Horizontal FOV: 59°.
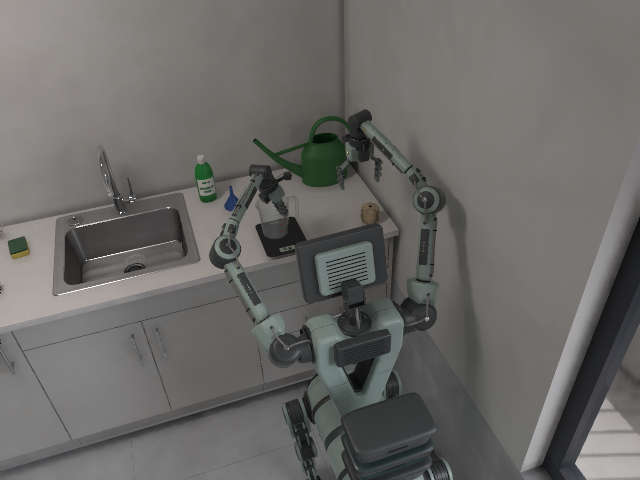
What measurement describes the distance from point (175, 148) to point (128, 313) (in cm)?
74.6

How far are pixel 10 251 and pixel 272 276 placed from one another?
101.9 centimetres

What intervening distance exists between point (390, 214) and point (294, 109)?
0.645 m

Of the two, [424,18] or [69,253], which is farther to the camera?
[69,253]

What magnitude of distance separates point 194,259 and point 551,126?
138.6cm

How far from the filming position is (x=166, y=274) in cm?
211.5

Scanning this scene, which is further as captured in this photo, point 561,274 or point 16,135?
point 16,135

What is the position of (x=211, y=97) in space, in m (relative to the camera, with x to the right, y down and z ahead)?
(-0.451, -0.593, 2.362)

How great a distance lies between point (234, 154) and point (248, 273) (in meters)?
0.630

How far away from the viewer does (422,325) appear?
1708mm

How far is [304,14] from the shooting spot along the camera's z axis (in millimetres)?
2283

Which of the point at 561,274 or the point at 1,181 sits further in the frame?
the point at 1,181

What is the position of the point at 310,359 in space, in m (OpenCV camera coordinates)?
(-0.027, 0.345, 1.641)

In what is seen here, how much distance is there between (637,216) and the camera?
1.188 meters

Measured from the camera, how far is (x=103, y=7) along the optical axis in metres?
2.034

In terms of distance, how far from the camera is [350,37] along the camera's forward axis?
7.622 feet

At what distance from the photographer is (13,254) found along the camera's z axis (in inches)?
86.73

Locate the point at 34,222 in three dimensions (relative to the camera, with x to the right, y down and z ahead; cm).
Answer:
(-120.9, -7.4, 240.4)

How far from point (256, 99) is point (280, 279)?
784 mm

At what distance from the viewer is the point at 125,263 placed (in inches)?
95.89

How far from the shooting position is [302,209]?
2.405 m

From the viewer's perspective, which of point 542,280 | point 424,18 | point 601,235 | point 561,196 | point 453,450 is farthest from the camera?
point 453,450

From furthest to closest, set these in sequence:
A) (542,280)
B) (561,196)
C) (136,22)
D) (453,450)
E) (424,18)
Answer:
(453,450)
(136,22)
(424,18)
(542,280)
(561,196)
